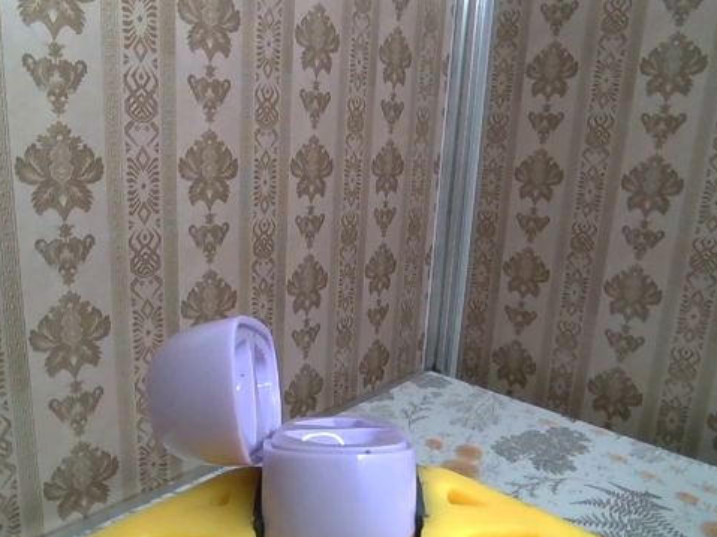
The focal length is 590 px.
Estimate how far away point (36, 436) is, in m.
0.480
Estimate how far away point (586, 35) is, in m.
0.720
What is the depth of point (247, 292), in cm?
62.2
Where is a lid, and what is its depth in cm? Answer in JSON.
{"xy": [211, 376], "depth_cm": 7.9}
